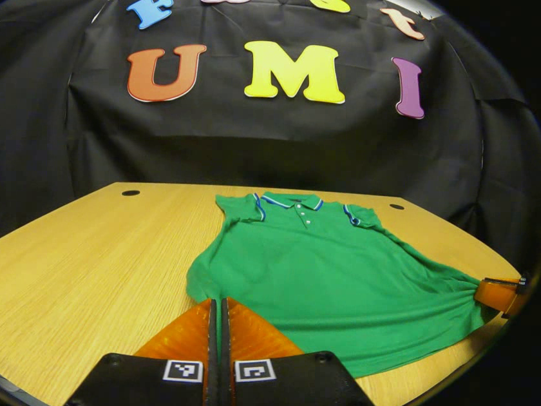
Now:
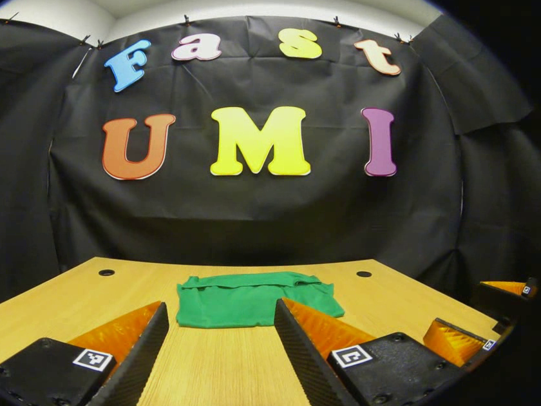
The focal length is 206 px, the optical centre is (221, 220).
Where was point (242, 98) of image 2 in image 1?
[275, 35]
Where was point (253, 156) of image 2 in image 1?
[288, 82]
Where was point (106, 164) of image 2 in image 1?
[132, 88]
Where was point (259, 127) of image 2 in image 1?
[294, 59]
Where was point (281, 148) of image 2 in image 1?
[316, 78]
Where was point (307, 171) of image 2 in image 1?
[342, 100]
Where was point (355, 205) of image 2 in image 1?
[385, 141]
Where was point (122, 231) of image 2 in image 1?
[146, 152]
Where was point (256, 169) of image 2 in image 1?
[291, 94]
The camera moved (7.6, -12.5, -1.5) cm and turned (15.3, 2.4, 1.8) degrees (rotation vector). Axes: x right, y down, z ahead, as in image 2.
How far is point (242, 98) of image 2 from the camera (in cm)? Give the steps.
Match in image 1: (275, 35)
Lens distortion: too large to triangulate
Estimated depth ≈ 63.8 cm
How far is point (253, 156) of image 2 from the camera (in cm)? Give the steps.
Match in image 1: (288, 82)
Lens distortion: too large to triangulate
Estimated depth ≈ 65.9 cm
